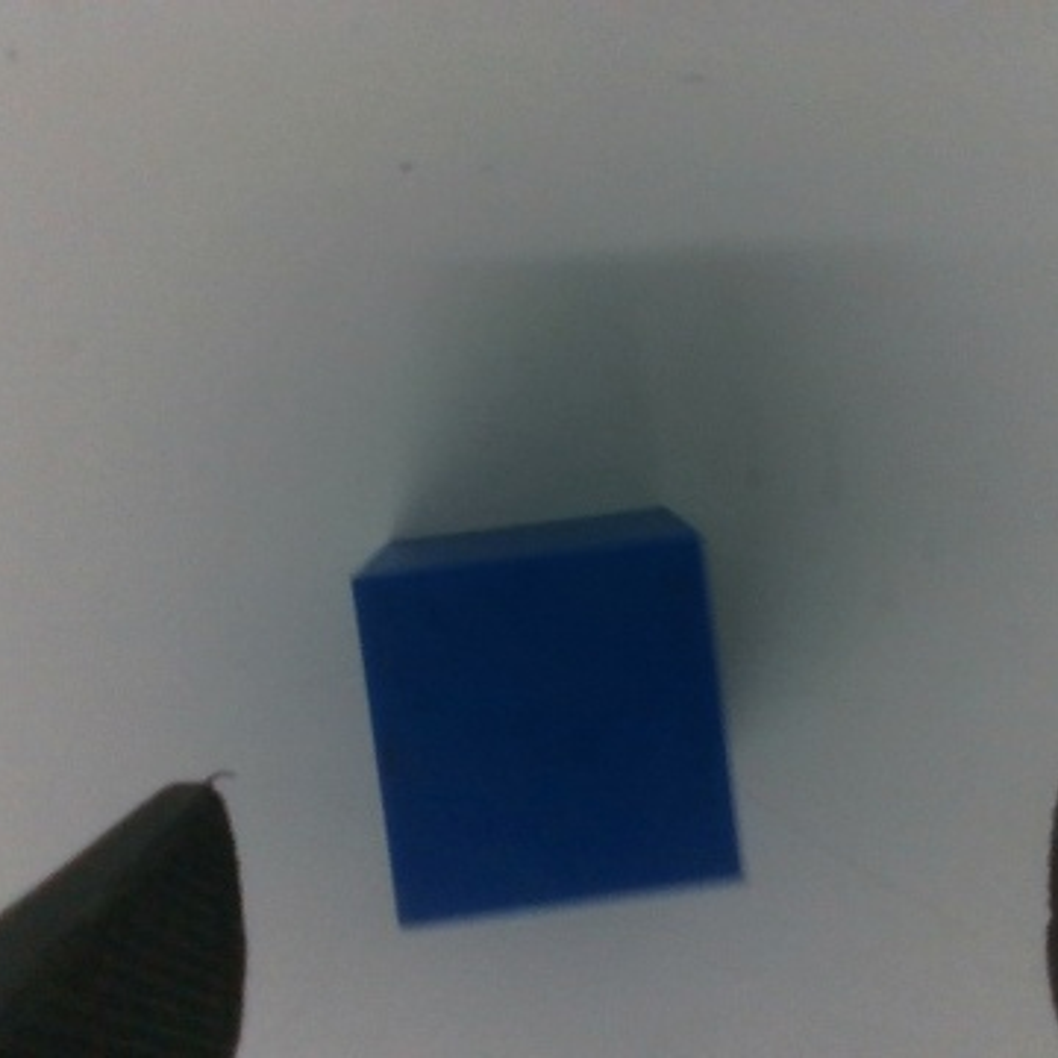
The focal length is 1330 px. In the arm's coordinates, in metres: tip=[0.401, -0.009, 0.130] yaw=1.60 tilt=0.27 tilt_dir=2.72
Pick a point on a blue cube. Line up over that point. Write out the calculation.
Blue cube: pixel (548, 715)
Where the gripper would land: (574, 705)
Error right in the picture ≈ -0.003 m
Error up in the picture ≈ -0.001 m
Picture right, in the arm's axes = (cos(yaw), sin(yaw)) = (cos(1.60), sin(1.60)) = (-0.029, 1.000)
Picture up, in the arm's axes = (-sin(yaw), cos(yaw)) = (-1.000, -0.029)
Move = error right × picture right + error up × picture up = -0.003 × (-0.029, 1.000) + (-0.001) × (-1.000, -0.029) = (0.001, -0.003) m
Target = tip + move = (0.401, -0.009) + (0.001, -0.003) = (0.402, -0.012) m
Distance to move = √(0.001² + (-0.003)²) = 0.003 m
Lined up to begin with (within 0.02 m)? 0.003 < 0.02, so yes
